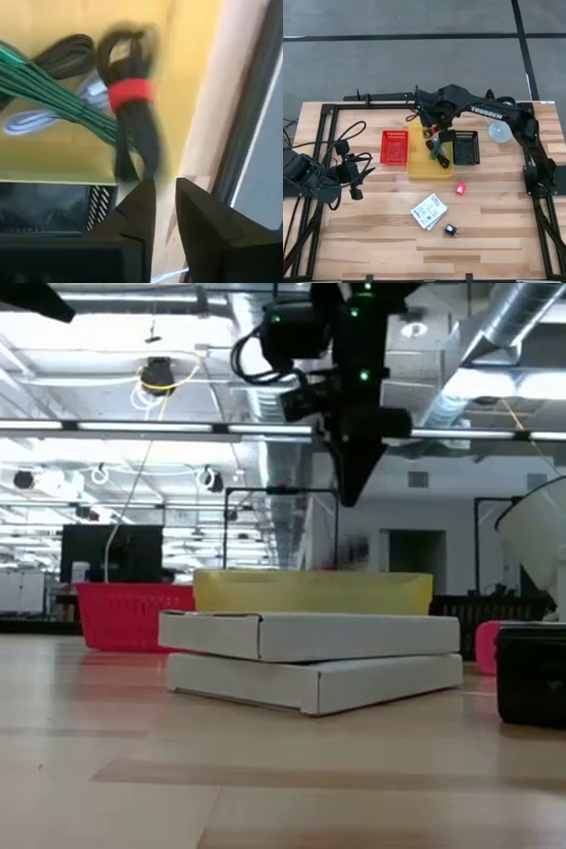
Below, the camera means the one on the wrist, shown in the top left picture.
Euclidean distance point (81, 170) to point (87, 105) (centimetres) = 5.6
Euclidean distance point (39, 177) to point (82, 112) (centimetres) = 6.5
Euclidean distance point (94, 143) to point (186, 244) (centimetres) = 18.2
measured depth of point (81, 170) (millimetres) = 215
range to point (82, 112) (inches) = 8.6
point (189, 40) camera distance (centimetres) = 21.4
